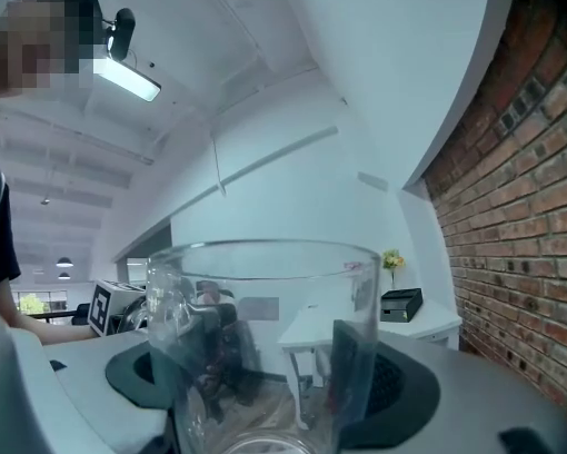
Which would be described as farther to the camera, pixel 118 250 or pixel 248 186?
pixel 118 250

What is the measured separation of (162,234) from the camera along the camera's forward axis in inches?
98.17

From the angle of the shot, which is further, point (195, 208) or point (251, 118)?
point (195, 208)

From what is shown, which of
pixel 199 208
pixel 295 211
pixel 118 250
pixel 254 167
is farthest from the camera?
pixel 118 250

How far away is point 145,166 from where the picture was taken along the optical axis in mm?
2539

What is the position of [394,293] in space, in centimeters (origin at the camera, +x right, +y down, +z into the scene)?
(63.2, 36.2, 82.7)

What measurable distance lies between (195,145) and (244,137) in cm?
84.0

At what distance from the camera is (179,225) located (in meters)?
1.933

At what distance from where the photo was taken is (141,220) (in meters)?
2.308

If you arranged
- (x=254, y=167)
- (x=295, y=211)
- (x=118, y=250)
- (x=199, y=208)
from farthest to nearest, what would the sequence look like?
1. (x=118, y=250)
2. (x=199, y=208)
3. (x=254, y=167)
4. (x=295, y=211)

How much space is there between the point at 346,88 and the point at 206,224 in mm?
1848

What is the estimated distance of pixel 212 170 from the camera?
1.736m

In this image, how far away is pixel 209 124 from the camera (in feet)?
6.237

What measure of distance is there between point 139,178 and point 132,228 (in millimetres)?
1024

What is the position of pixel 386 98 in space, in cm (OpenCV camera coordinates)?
(52.5, -64.2, 67.1)

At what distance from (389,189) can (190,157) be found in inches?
88.39

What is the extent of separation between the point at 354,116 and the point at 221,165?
1352 mm

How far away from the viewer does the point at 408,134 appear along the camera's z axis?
640mm

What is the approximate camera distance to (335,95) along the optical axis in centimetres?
132.1

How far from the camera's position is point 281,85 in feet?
5.110

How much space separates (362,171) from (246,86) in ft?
5.763

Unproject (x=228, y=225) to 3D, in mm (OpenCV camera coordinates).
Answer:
(-550, -20, 1615)

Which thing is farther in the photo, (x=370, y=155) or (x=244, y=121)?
(x=244, y=121)
